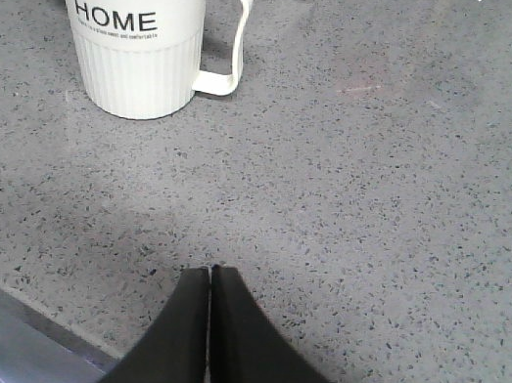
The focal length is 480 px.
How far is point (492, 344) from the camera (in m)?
0.23
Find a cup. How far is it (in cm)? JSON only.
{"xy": [136, 26], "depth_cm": 25.7}
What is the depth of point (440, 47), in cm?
38.5
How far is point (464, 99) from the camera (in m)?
0.35
